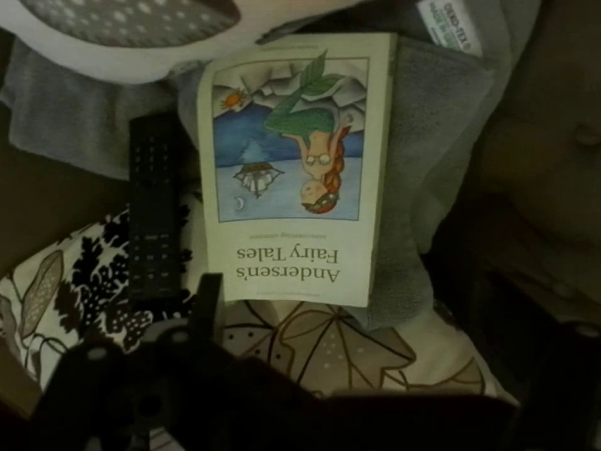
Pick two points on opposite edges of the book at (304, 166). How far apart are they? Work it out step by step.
Actual span ≈ 12.3 cm
Edge pixels: (200, 162), (383, 170)
Span in the image = √((383 - 200)² + (170 - 162)²) = 183 px
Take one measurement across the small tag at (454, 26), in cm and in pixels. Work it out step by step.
Actual span ≈ 2.4 cm
Edge pixels: (432, 36), (471, 20)
Span in the image = √((471 - 432)² + (36 - 20)²) = 42 px
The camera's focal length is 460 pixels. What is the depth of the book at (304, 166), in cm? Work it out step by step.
Distance = focal length · actual span / span in the image = 460 · 12.3 / 183 = 30.9 cm
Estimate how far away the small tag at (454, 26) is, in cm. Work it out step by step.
Distance = focal length · actual span / span in the image = 460 · 2.4 / 42 = 26.3 cm
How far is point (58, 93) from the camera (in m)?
0.413
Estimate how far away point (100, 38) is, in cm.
22.3
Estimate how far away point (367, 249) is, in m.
0.330
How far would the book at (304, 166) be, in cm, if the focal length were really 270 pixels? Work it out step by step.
Distance = focal length · actual span / span in the image = 270 · 12.3 / 183 = 18.1 cm
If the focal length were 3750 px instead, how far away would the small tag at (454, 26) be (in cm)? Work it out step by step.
Distance = focal length · actual span / span in the image = 3750 · 2.4 / 42 = 214.3 cm
